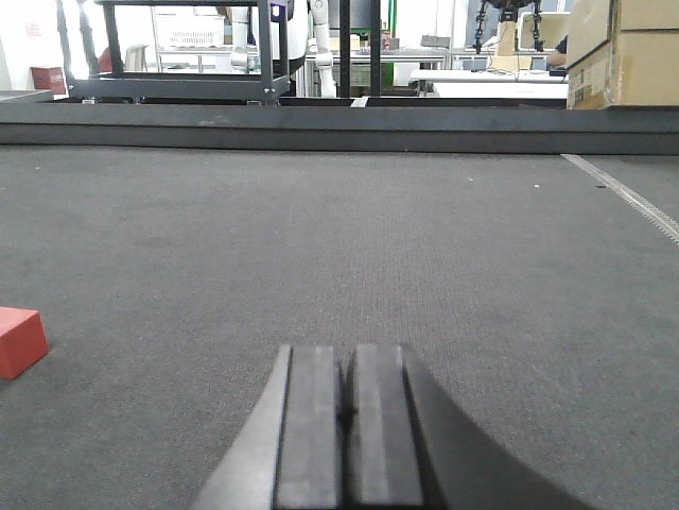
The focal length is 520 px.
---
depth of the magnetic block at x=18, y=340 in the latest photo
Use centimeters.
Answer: approx. 36.1 cm
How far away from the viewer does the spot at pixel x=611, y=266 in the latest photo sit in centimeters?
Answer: approx. 51.5 cm
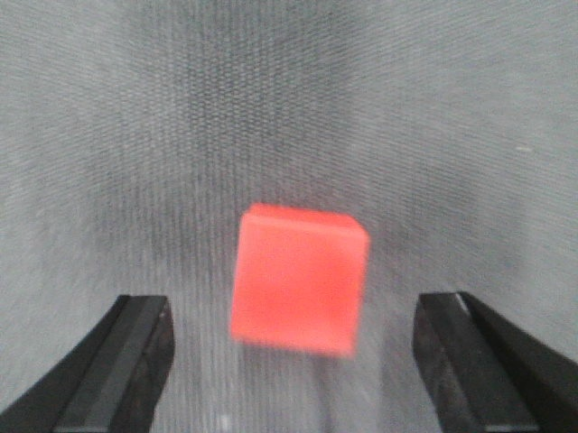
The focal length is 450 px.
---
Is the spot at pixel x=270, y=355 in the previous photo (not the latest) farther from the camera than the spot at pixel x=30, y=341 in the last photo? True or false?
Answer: true
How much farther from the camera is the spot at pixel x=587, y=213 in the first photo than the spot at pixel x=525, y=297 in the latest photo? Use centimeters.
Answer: 49.7 cm
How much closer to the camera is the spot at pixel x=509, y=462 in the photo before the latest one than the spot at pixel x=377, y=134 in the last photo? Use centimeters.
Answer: 7.4 cm
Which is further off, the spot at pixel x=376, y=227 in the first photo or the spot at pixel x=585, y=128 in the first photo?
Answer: the spot at pixel x=585, y=128 in the first photo
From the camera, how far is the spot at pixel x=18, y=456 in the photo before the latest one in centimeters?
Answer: approx. 29.3 cm
